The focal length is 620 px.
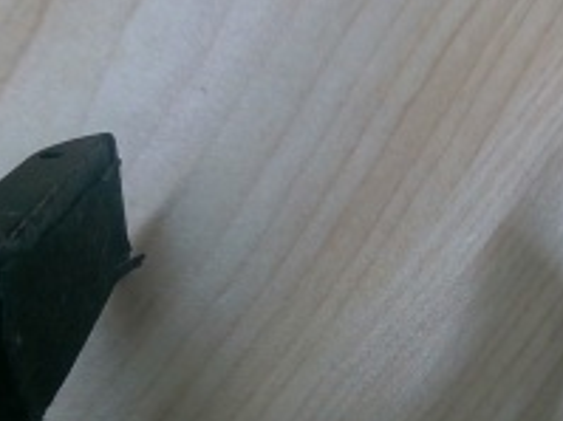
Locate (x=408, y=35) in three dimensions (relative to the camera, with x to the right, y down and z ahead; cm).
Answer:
(2.5, -3.5, 11.8)

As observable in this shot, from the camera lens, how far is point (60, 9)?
121 millimetres

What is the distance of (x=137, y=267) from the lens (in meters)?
0.11

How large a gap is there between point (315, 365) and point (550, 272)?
0.04 m

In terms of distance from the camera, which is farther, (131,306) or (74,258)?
(131,306)

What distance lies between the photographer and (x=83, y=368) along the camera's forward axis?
10.2 centimetres

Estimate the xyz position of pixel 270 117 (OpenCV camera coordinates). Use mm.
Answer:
(-2, -17, 114)

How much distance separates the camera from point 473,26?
4.68 inches

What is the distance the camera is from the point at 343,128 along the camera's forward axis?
113 mm

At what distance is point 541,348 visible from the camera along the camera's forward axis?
0.10 meters

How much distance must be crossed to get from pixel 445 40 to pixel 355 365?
6.5 cm

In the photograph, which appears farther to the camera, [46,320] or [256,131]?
[256,131]

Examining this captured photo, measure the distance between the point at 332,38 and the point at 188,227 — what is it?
0.05m

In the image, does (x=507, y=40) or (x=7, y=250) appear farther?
(x=507, y=40)

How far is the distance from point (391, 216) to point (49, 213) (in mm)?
57

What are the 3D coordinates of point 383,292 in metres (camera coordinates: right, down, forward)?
(0.018, 0.014, 0.104)

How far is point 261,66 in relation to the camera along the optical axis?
117 millimetres

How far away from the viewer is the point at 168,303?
10.4 cm

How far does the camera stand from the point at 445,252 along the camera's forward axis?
0.11m

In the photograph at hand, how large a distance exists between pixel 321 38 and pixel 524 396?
0.07 meters

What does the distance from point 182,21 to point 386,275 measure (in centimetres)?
6.3
